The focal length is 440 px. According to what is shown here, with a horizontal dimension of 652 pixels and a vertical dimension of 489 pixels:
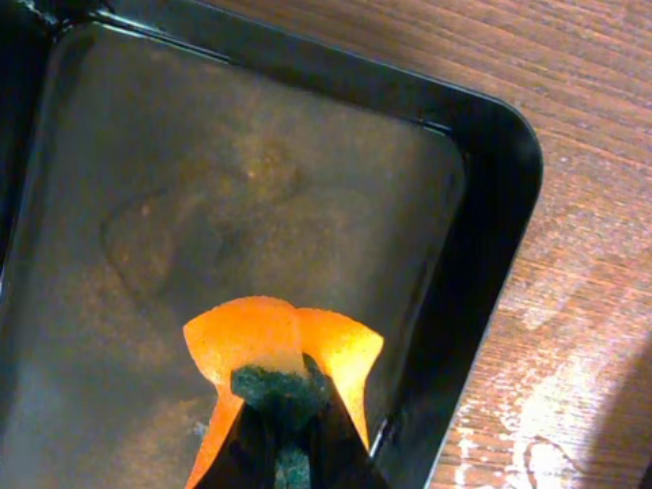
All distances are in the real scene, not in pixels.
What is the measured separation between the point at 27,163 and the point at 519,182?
18.5 centimetres

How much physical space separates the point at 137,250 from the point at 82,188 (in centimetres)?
3.3

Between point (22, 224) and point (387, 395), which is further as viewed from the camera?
point (387, 395)

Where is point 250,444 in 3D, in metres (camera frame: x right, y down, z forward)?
(-0.012, 0.031, 0.067)

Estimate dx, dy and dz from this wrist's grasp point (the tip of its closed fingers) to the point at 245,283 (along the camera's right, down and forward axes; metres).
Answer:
(-0.027, -0.018, 0.089)

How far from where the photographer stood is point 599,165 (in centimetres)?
19.6

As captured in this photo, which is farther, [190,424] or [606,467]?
[606,467]

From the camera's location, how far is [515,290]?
0.658 feet

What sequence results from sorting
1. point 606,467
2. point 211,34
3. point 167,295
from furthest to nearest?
point 606,467, point 167,295, point 211,34

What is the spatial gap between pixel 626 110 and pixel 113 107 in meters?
0.212

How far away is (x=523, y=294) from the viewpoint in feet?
0.660

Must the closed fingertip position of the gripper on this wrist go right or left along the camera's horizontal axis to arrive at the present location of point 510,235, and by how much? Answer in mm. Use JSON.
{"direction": "right", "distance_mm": 70}

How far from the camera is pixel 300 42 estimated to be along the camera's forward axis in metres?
0.140

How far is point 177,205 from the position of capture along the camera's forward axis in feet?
0.577

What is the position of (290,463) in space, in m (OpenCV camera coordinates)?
(-0.007, 0.039, 0.079)

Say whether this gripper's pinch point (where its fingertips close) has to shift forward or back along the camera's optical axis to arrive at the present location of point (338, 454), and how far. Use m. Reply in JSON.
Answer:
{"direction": "back", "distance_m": 0.030}

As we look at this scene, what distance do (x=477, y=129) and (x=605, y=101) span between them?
69 mm

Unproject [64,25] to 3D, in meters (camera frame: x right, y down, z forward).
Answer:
(-0.098, -0.083, 0.158)

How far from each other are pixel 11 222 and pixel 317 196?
0.405 ft

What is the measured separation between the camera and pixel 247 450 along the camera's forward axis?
0.066 metres

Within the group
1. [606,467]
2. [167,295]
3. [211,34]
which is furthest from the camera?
[606,467]

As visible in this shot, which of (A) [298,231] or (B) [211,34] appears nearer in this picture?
(B) [211,34]

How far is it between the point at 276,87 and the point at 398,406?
14.3 cm

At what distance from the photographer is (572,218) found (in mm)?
198

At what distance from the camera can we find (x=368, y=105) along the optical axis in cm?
17.6

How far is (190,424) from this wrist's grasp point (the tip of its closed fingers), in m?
0.118

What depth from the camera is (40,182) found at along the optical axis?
16.8 centimetres
